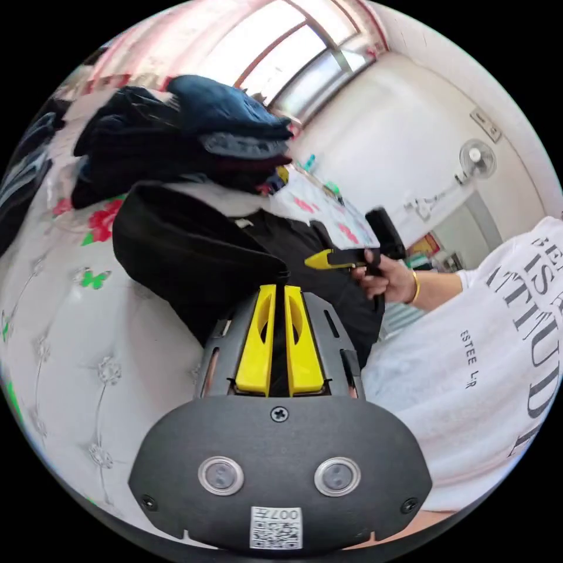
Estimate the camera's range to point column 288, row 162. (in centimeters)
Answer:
47.3 centimeters
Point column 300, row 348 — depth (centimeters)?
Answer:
7.7 centimeters
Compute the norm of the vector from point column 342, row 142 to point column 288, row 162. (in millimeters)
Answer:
1546 millimeters
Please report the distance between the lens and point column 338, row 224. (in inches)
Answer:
36.0 inches
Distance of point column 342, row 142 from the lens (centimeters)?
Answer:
131.5 centimeters
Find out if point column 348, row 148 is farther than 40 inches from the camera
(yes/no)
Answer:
yes
